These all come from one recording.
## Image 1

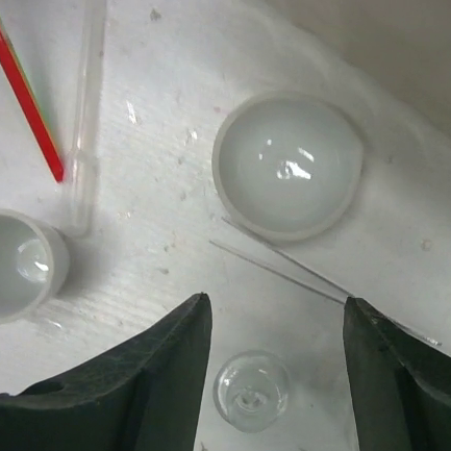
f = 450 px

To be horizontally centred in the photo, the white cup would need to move right.
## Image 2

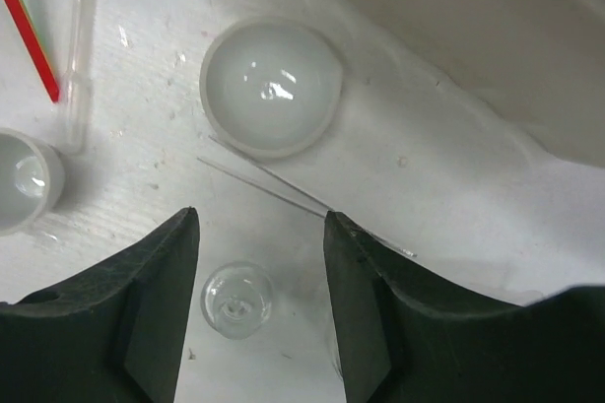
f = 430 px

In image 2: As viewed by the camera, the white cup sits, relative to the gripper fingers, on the left.
